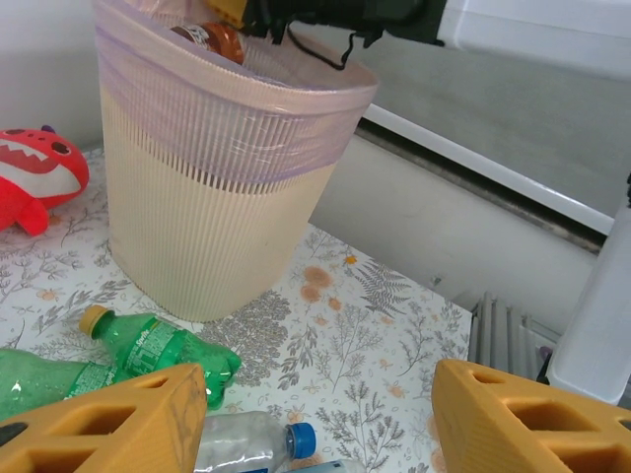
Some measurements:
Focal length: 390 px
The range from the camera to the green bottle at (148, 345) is 35.8 centimetres.
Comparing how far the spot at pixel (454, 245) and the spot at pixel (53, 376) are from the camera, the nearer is the spot at pixel (53, 376).
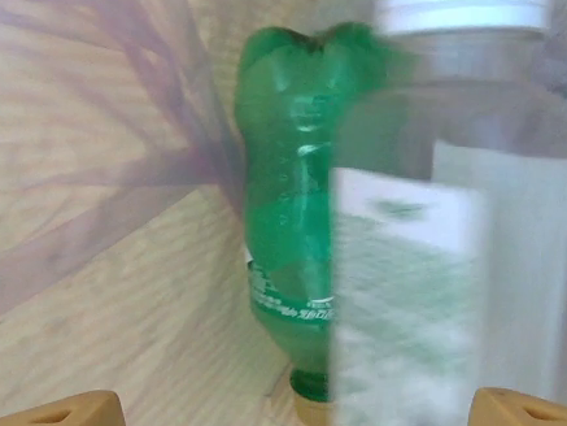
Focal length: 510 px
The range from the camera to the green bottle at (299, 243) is 18.2 centimetres.
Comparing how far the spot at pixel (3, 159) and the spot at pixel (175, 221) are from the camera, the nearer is the spot at pixel (3, 159).
